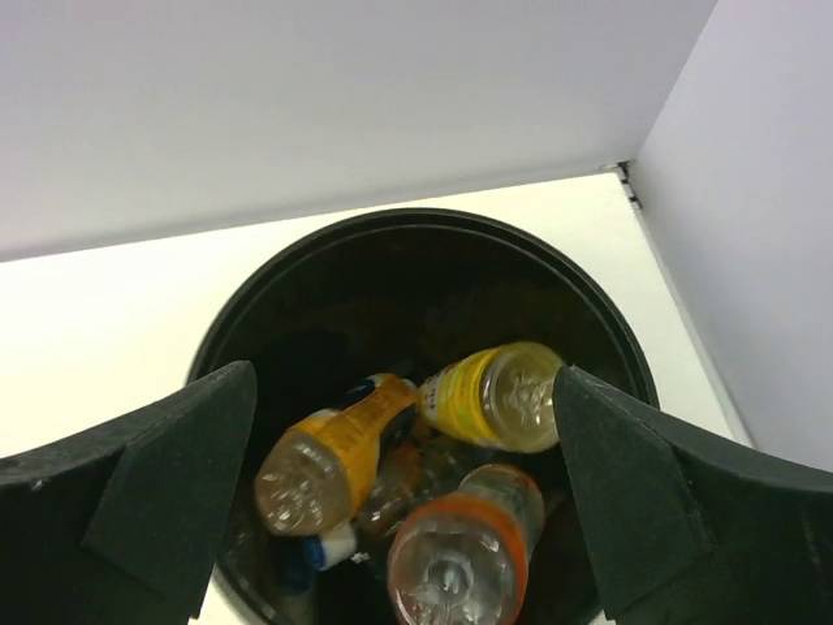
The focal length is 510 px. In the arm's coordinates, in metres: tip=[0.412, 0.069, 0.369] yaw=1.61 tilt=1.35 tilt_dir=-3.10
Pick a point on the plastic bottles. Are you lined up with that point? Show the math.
Plastic bottles: pixel (417, 481)
Going straight down, the gripper lands at: (414, 495)
Gap right in the picture ~ 0.001 m
Gap up in the picture ~ 0.012 m
Picture right, in the arm's axes = (cos(yaw), sin(yaw)) = (cos(1.61), sin(1.61)) = (-0.039, 0.999)
Picture up, in the arm's axes = (-sin(yaw), cos(yaw)) = (-0.999, -0.039)
Move = gap right * picture right + gap up * picture up = 0.001 * (-0.039, 0.999) + 0.012 * (-0.999, -0.039) = (-0.012, 0.001) m
Target = tip + move = (0.412, 0.069) + (-0.012, 0.001) = (0.400, 0.070) m
Length of the move = sqrt((-0.012)**2 + 0.001**2) = 0.012 m
Lined up (within 0.02 m)? 0.012 < 0.02, so yes
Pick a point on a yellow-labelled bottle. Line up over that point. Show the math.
Yellow-labelled bottle: pixel (501, 396)
Going straight down, the gripper lands at: (414, 495)
Gap right in the picture ~ 0.054 m
Gap up in the picture ~ 0.045 m
Picture right, in the arm's axes = (cos(yaw), sin(yaw)) = (cos(1.61), sin(1.61)) = (-0.039, 0.999)
Picture up, in the arm's axes = (-sin(yaw), cos(yaw)) = (-0.999, -0.039)
Move = gap right * picture right + gap up * picture up = 0.054 * (-0.039, 0.999) + 0.045 * (-0.999, -0.039) = (-0.047, 0.052) m
Target = tip + move = (0.412, 0.069) + (-0.047, 0.052) = (0.365, 0.121) m
Length of the move = sqrt((-0.047)**2 + 0.052**2) = 0.070 m
Lined up before moving (within 0.02 m)? 0.070 >= 0.02, so no
